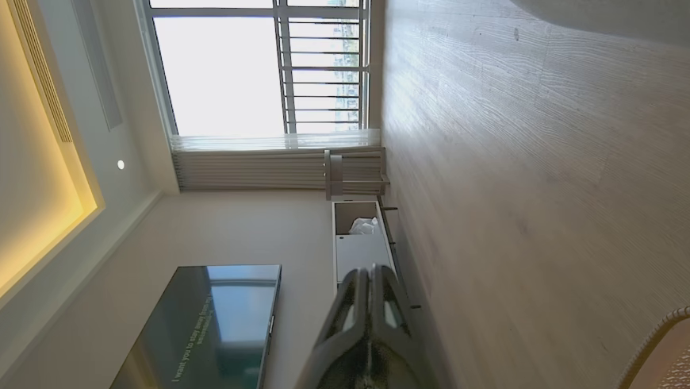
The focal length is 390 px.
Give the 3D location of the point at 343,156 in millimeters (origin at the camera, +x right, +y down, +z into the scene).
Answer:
(-5, -306, 3278)

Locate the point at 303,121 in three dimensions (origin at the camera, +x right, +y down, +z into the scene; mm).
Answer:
(-386, -678, 3781)

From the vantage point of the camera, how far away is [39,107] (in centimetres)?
272.4

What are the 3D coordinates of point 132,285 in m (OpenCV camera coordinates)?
(-1.405, 0.604, 2.641)

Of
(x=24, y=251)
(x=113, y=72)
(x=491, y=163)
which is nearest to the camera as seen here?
(x=491, y=163)

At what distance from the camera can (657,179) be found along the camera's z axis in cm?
55.5

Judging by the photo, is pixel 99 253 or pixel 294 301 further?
pixel 99 253

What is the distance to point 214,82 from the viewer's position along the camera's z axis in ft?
11.918

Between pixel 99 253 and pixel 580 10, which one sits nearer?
pixel 580 10

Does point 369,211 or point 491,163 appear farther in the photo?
point 369,211

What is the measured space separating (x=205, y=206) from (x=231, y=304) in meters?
1.493

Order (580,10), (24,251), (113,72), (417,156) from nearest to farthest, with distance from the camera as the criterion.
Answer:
(580,10)
(417,156)
(24,251)
(113,72)

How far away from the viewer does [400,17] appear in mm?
2451

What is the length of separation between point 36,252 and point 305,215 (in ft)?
6.038

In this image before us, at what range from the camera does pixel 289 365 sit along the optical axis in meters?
1.946

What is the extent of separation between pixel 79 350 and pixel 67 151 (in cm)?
145.6

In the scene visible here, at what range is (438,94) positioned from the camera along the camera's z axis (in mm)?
1719

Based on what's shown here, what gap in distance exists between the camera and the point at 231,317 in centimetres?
219.3

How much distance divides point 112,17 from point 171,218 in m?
1.604

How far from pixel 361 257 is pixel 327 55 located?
2.089 metres

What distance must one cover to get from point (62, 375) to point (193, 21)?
9.040ft

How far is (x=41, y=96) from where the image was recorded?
2.704 m

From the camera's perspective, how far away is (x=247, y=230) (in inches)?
123.18
